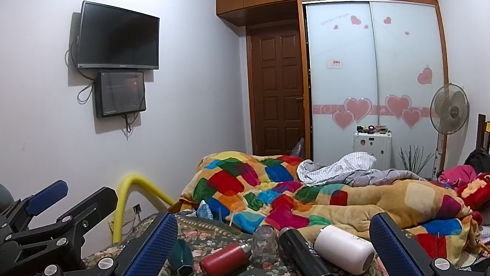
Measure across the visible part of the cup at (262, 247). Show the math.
Physical span ~ 6.5 cm
Edge pixels: (252, 247), (278, 247)
Span in the image = 278 - 252 = 26 px
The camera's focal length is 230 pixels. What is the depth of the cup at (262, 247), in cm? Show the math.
Depth = focal length * physical span / span in the image = 230 * 6.5 / 26 = 57.5 cm
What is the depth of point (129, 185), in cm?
137.4
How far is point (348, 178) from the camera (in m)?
1.052
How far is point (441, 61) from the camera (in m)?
1.787
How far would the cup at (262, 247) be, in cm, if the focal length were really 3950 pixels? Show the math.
Depth = focal length * physical span / span in the image = 3950 * 6.5 / 26 = 987.5 cm
